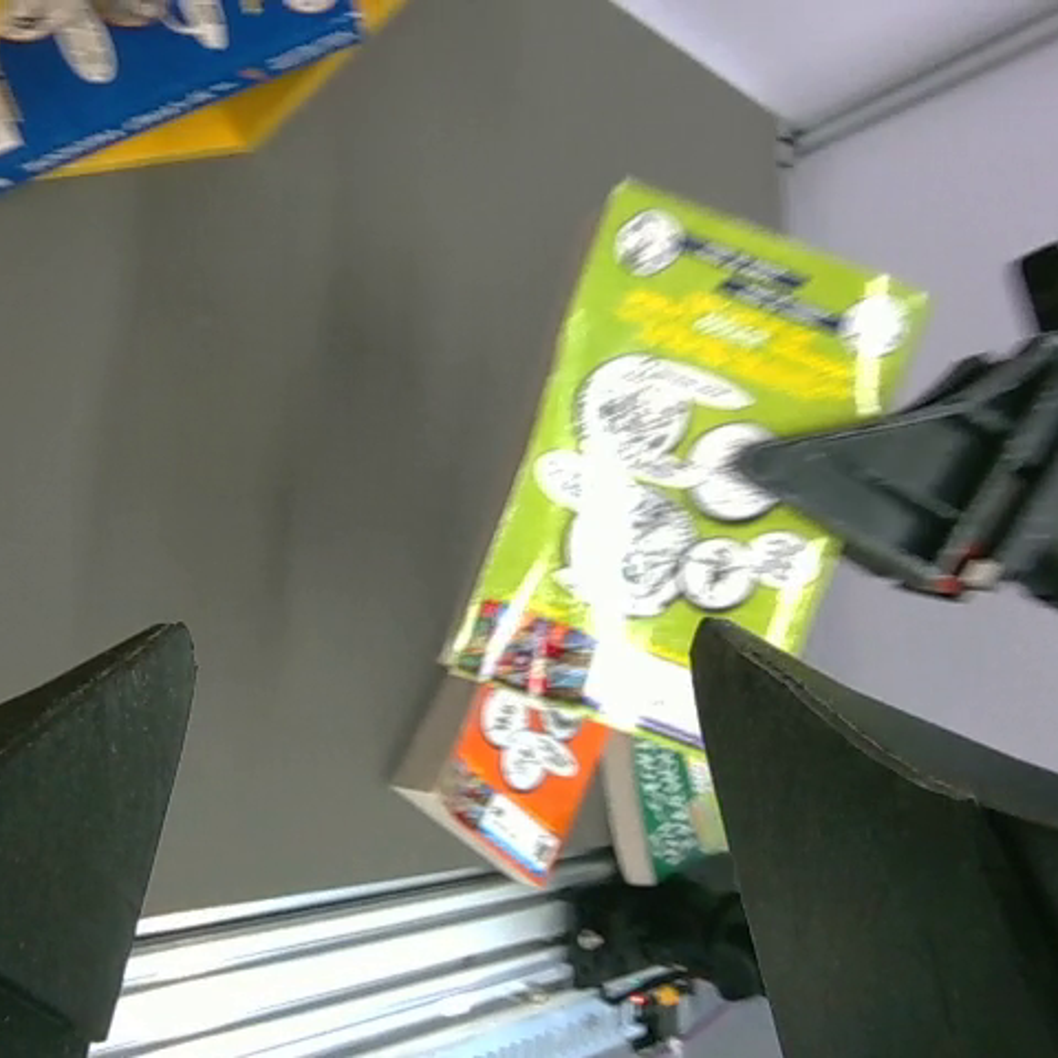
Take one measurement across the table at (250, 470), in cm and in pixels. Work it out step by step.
Physical size ~ 42.4 cm
Endpoints: (250, 155), (250, 898)
Size in pixels = 898 - 155 = 743 px
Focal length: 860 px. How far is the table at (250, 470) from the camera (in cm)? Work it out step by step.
Distance from the camera = focal length * physical size / size in pixels = 860 * 42.4 / 743 = 49.1 cm
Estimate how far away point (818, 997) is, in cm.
9.9
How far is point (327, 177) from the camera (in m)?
0.540
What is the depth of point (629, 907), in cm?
62.4
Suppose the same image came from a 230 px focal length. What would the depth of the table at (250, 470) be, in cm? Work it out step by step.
Distance from the camera = focal length * physical size / size in pixels = 230 * 42.4 / 743 = 13.1 cm
